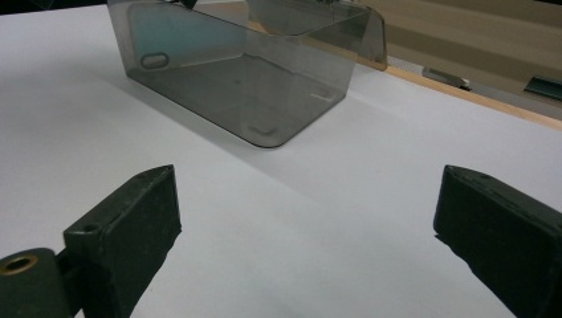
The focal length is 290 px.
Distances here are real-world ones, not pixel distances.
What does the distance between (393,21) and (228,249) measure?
4.738 feet

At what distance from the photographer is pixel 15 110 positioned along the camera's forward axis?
10.32 inches

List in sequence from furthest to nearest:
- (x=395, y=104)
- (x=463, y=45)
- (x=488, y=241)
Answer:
1. (x=463, y=45)
2. (x=395, y=104)
3. (x=488, y=241)

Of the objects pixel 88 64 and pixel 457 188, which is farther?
pixel 88 64

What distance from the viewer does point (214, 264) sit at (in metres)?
0.167

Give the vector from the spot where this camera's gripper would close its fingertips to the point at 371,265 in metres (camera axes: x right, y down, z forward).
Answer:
(0.047, 0.059, 0.064)

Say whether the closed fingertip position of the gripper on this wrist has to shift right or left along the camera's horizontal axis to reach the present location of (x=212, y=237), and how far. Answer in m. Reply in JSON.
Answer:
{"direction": "left", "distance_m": 0.051}

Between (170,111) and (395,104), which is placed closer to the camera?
(170,111)

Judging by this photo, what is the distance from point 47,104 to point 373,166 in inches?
12.31

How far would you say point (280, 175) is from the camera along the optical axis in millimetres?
231

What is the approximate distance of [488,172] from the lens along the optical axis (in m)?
0.261

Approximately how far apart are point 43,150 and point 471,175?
0.283 m

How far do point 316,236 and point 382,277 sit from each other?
46 mm

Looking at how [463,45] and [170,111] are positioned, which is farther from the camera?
[463,45]

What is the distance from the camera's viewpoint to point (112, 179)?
210 millimetres

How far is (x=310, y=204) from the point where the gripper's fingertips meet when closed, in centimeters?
10.3

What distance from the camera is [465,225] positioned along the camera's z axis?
80 millimetres

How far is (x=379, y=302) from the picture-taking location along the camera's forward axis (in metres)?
0.159

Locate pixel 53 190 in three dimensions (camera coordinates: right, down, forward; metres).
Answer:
(-0.156, 0.022, 0.197)

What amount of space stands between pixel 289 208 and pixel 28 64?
358 mm

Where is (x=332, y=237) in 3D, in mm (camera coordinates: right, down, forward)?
(34, 52, 190)

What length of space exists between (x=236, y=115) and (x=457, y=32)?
51.85 inches

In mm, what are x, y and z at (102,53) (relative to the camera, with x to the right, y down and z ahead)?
(-234, -138, 376)

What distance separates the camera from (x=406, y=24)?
1.296 m

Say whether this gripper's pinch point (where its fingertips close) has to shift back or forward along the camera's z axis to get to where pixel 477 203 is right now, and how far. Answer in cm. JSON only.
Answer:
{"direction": "back", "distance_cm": 3.7}

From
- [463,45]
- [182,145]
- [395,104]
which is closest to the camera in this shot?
[182,145]

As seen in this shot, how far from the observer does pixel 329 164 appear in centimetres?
24.7
